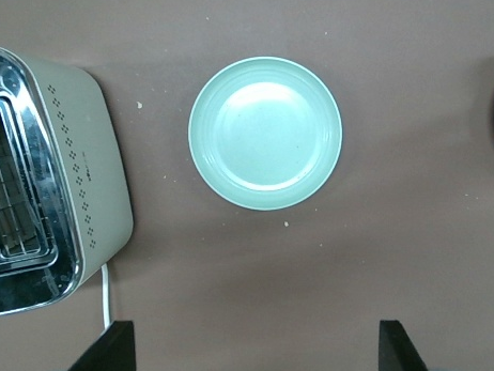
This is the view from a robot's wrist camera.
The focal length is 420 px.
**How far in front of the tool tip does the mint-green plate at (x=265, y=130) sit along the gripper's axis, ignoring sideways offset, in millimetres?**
399

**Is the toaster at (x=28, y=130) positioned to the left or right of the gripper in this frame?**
left

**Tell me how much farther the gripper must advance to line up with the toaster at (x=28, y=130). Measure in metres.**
0.212

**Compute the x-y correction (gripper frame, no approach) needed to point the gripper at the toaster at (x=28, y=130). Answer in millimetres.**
220 left; 81 up

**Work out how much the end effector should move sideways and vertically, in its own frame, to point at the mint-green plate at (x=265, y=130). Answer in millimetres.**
16 left; 83 up

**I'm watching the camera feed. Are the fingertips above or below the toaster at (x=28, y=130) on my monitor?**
below

